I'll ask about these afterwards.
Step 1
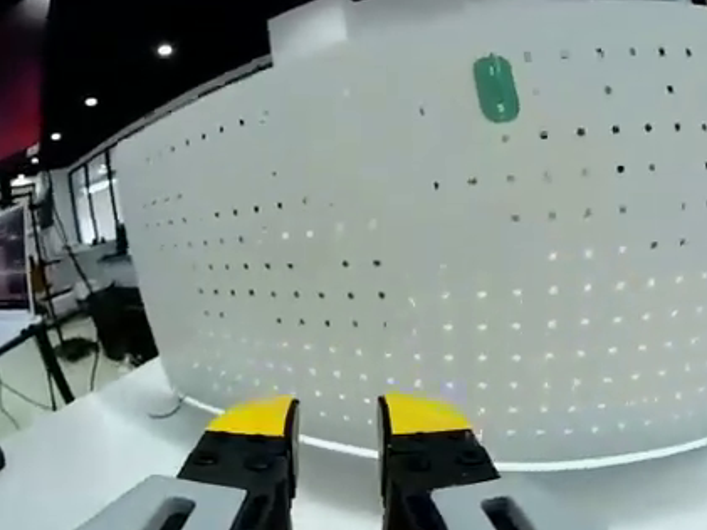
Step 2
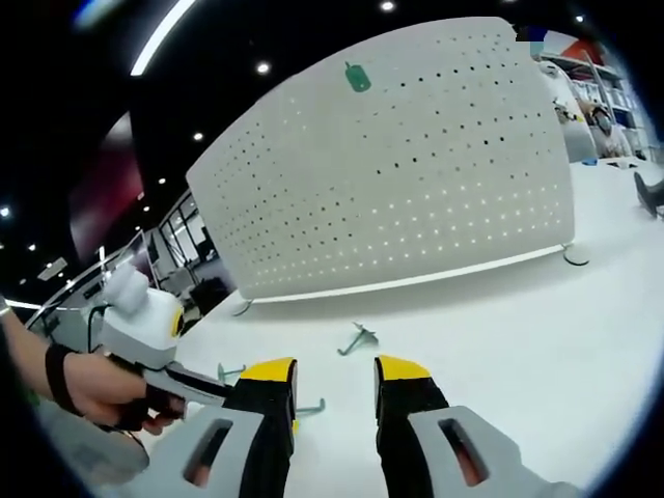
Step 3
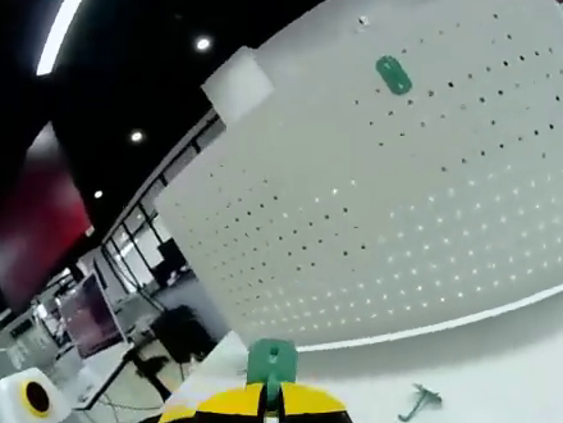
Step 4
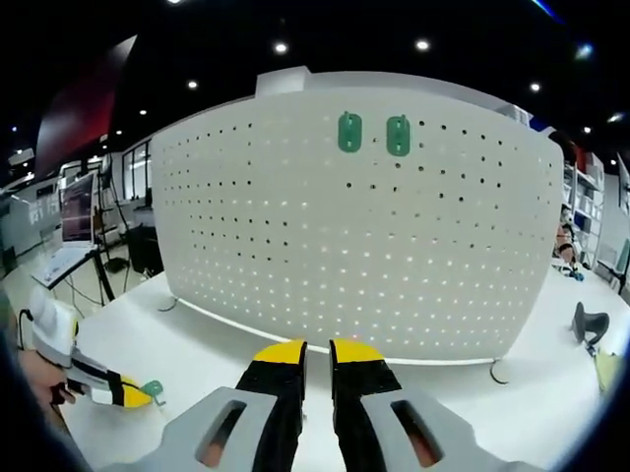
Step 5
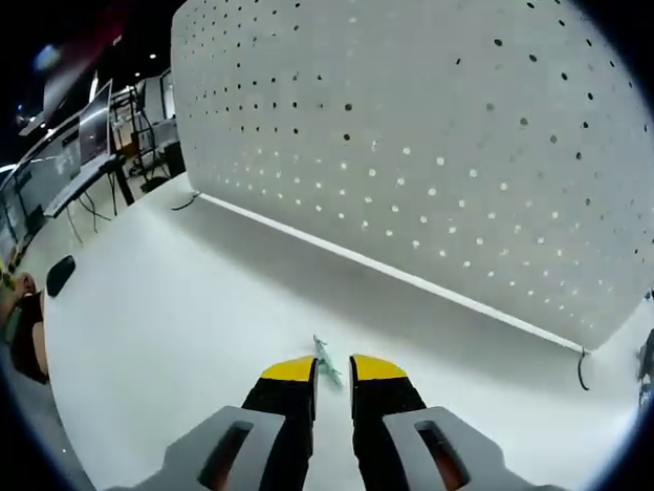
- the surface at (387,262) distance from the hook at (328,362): 0.12 m
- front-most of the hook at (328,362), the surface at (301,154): The hook at (328,362)
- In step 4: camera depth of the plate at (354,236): 0.24 m
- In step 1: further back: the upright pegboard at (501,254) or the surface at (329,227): The surface at (329,227)
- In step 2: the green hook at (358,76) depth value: 0.22 m
